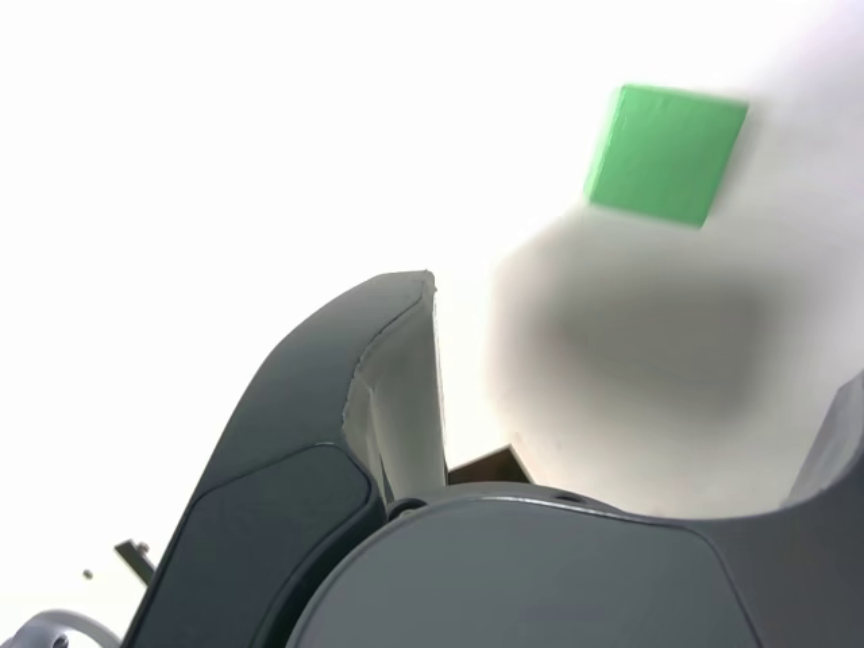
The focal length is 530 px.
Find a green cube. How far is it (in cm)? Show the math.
Location: (667, 145)
Edges: (651, 214), (678, 90)
Size in pixels = √((678 − 651)² + (214 − 90)²) = 127 px
Actual size ≈ 3.9 cm
Depth = focal length × actual size ÷ size in pixels = 530 × 3.9 ÷ 127 = 16.3 cm
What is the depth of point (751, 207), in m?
0.21
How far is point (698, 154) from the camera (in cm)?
17.1
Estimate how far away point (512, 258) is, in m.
0.24
